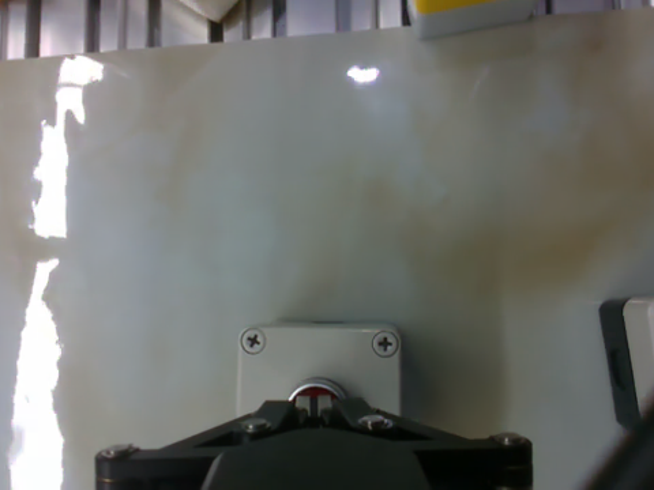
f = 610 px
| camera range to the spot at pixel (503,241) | 36 centimeters |
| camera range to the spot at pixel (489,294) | 35 centimeters |
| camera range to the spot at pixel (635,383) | 30 centimeters |
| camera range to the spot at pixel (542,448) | 34 centimeters |
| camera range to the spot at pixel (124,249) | 38 centimeters |
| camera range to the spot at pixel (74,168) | 38 centimeters |
